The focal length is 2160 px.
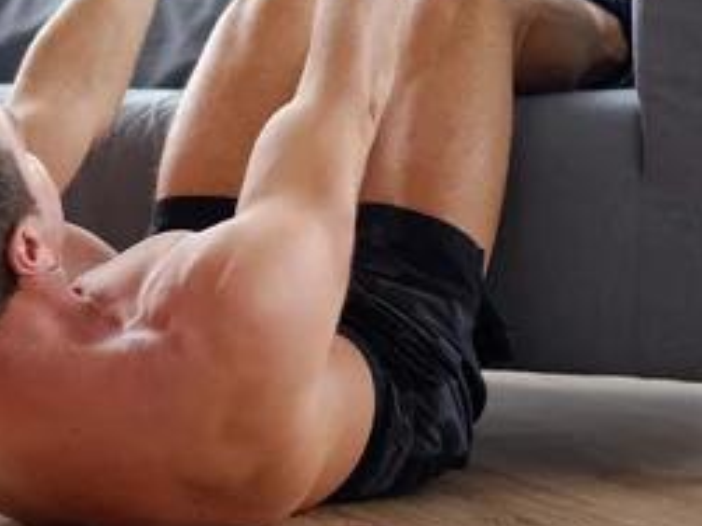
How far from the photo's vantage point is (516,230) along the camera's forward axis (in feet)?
8.19

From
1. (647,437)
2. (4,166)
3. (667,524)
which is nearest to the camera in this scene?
(4,166)

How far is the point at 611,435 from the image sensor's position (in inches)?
111

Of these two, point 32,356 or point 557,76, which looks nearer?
point 32,356

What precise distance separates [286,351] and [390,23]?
37 cm

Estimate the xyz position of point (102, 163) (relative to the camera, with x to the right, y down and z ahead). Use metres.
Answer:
(-0.33, -0.13, 2.81)

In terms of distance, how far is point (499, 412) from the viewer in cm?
303

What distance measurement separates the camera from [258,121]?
2.32 metres

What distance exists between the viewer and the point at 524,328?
98.1 inches

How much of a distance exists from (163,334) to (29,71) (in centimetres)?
53

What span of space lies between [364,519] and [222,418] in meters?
0.36

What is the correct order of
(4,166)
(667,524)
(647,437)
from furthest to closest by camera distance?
(647,437), (667,524), (4,166)

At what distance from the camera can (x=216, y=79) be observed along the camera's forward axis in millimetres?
2356

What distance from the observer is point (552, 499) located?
2.35 m

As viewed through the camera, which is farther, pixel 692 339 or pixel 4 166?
pixel 692 339

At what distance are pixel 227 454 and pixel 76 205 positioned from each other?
961 millimetres

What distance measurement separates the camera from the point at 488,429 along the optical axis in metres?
2.87

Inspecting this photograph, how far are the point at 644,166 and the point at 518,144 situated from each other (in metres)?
0.15

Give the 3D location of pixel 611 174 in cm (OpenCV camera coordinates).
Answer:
(29, -10, 244)

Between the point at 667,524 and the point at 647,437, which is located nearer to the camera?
the point at 667,524

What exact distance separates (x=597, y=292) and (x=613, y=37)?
0.36 meters

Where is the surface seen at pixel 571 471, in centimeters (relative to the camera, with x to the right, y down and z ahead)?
(26, 24, 253)

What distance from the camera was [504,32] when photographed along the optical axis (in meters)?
2.38
